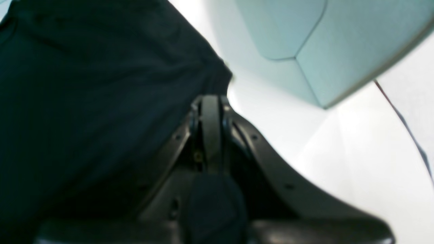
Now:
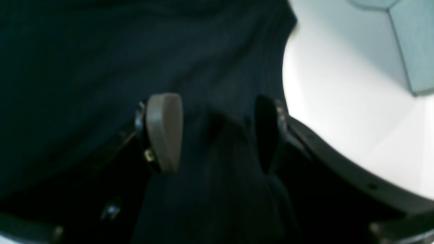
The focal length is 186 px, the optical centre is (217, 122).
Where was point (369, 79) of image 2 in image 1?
[289, 103]
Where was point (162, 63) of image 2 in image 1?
[143, 114]
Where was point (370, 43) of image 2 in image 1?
[286, 80]
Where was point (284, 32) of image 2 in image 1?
[225, 82]
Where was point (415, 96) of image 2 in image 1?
[325, 109]
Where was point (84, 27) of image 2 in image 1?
[88, 98]
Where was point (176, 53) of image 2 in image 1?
[152, 106]
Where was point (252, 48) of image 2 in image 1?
[204, 95]
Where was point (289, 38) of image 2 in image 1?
[229, 86]
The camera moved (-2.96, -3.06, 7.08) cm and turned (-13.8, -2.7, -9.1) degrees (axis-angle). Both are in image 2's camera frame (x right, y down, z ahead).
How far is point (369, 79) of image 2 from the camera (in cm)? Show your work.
In image 1: (289, 103)
Lens distortion: small
Without the rotation = (289, 103) rotated by (13.8, 2.7, 9.1) degrees = (309, 69)
Shift in x = 309 - 369 = -60 px
Pixels from centre = 309 - 217 = 92 px
Depth = (focal length × move right - pixels from centre × move ahead) / shift = (186 × (-2.96) - 92 × 7.08) / (-60) = (-550.56 - 651.36) / (-60) = -1201.92 / (-60) = 20.0 cm
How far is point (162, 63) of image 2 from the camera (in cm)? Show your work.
In image 1: (143, 114)
Lens distortion: small
Without the rotation = (143, 114) rotated by (13.8, 2.7, 9.1) degrees = (156, 57)
Shift in x = 156 - 162 = -6 px, too small to triangulate
Depth by eye ≈ 16.9 cm
